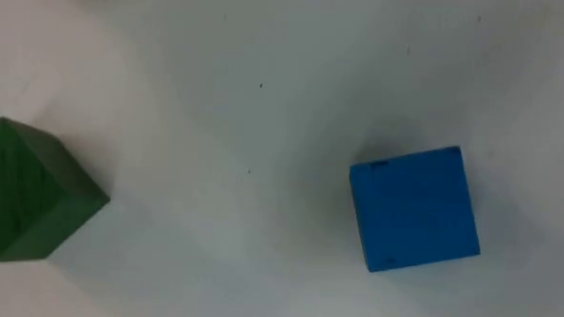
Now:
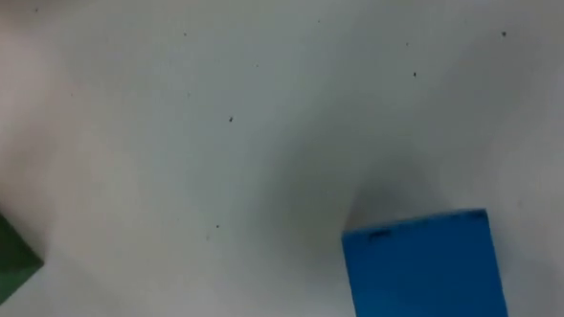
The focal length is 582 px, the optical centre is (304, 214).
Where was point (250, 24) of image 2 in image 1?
[277, 10]
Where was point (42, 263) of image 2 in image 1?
[108, 199]
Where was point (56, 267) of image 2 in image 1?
[121, 203]
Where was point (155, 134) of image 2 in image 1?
[200, 97]
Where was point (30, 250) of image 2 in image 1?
[97, 187]
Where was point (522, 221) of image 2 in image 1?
[492, 168]
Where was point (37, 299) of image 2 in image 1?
[103, 227]
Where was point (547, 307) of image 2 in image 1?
[511, 237]
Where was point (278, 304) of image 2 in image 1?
[296, 233]
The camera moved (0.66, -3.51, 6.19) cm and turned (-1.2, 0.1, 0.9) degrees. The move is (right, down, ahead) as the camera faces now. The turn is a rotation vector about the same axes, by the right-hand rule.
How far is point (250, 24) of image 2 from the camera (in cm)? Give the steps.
In image 1: (277, 10)
Lens distortion: small
With the camera's turn undone = (277, 10) rotated by (1.2, -0.1, -0.9) degrees = (272, -3)
Parallax in y = -3 - 24 = -27 px
Pixels from centre = -3 - 214 = -217 px
Depth = (focal length * move down - pixels from centre * move ahead) / parallax = (582 * (-3.51) - (-217) * 6.19) / (-27) = (-2042.82 - (-1343.23)) / (-27) = -699.59 / (-27) = 25.9 cm
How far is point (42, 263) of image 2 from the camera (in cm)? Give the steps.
In image 1: (108, 199)
Lens distortion: small
With the camera's turn undone = (108, 199) rotated by (1.2, -0.1, -0.9) degrees = (106, 190)
Parallax in y = 190 - 263 = -73 px
Pixels from centre = 190 - 214 = -24 px
Depth = (focal length * move down - pixels from centre * move ahead) / parallax = (582 * (-3.51) - (-24) * 6.19) / (-73) = (-2042.82 - (-148.56)) / (-73) = -1894.26 / (-73) = 25.9 cm
